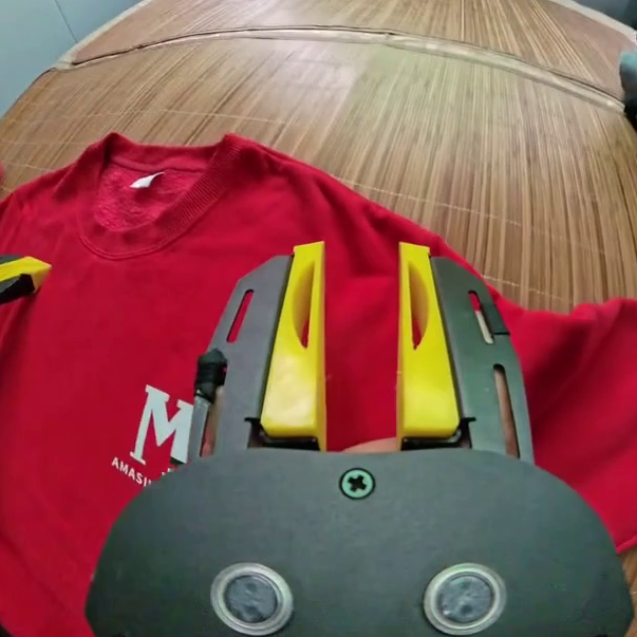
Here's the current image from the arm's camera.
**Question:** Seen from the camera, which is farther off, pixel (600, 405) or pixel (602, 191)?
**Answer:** pixel (602, 191)

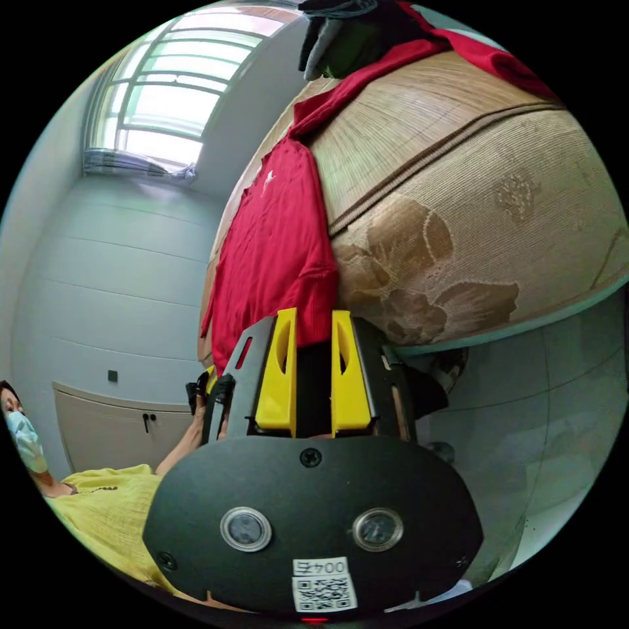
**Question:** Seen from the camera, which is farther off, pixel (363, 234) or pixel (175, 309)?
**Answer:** pixel (175, 309)

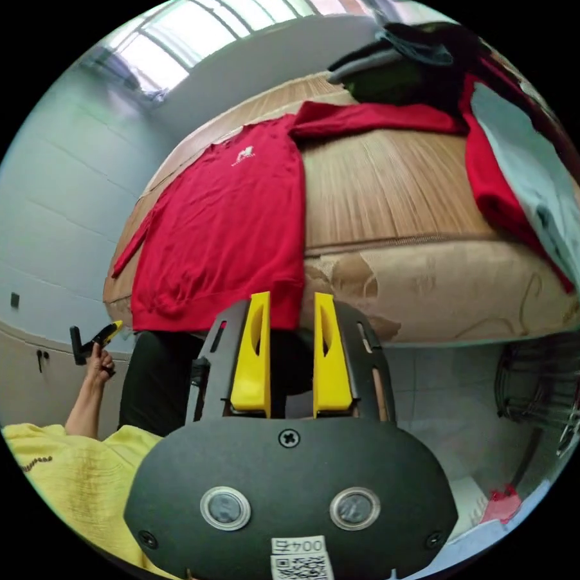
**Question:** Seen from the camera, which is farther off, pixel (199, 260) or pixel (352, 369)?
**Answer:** pixel (199, 260)

